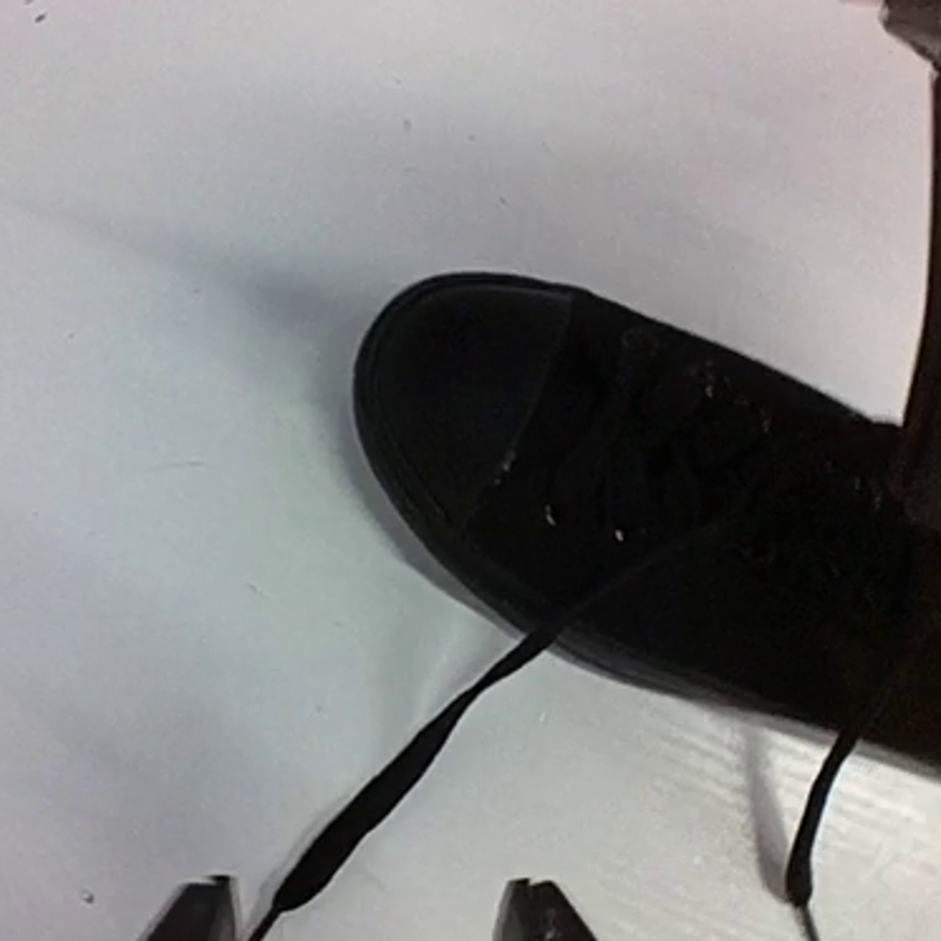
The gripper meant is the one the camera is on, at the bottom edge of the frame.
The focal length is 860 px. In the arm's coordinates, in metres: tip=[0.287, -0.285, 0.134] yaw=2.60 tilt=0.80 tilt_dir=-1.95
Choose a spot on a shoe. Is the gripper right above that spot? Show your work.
Shoe: pixel (672, 513)
Where the gripper would land: (463, 835)
Error right in the image ≈ 0.054 m
Error up in the image ≈ 0.076 m
Image right, in the arm's axes = (cos(yaw), sin(yaw)) = (cos(2.60), sin(2.60)) = (-0.857, 0.516)
Image up, in the arm's axes = (-sin(yaw), cos(yaw)) = (-0.516, -0.857)
Move = error right × image right + error up × image up = 0.054 × (-0.857, 0.516) + 0.076 × (-0.516, -0.857) = (-0.085, -0.037) m
New position = tip + move = (0.287, -0.285) + (-0.085, -0.037) = (0.202, -0.322) m
Distance to move = √((-0.085)² + (-0.037)²) = 0.093 m
Lined up (within 0.02 m)? 0.093 ≥ 0.02, so no
